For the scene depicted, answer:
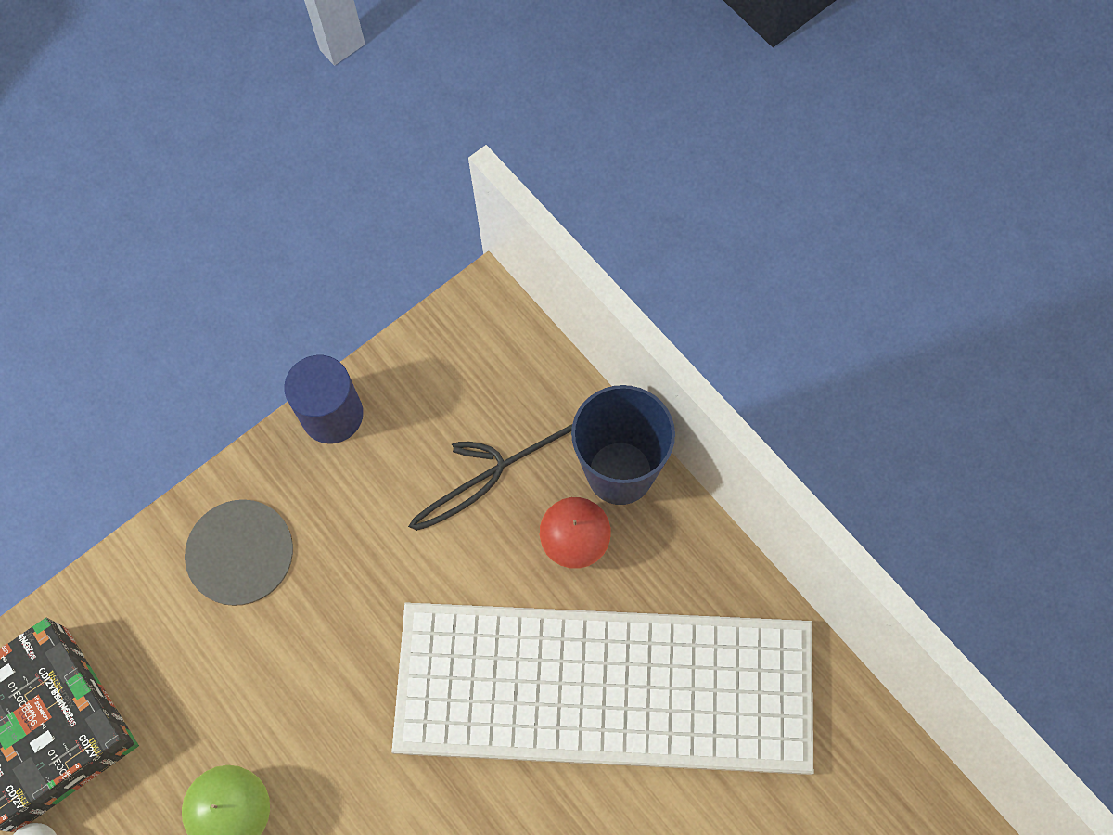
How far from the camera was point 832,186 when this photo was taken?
231.3 cm

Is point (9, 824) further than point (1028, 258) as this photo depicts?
No

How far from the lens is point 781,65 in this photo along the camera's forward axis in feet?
7.857

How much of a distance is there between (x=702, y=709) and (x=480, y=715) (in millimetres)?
190

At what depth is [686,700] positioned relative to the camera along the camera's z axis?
3.866ft

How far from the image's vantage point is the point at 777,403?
218.7cm

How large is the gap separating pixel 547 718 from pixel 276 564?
281 millimetres

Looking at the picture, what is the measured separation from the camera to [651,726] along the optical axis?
1.172 metres

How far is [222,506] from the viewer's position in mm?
1258

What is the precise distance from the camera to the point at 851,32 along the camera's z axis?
2414mm

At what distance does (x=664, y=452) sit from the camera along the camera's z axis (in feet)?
3.893

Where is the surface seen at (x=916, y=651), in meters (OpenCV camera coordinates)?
(0.278, 0.181, 1.061)

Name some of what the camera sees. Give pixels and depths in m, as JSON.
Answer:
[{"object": "keyboard", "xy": [606, 688], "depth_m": 1.185}, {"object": "coaster", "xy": [238, 552], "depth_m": 1.243}]

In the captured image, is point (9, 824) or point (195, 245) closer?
point (9, 824)

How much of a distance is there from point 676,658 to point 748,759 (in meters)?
0.103

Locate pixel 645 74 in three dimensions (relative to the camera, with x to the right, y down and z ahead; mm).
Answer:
(154, -596, 2394)

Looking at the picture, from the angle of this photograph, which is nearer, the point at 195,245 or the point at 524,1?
the point at 195,245

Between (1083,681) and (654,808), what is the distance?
111.2cm
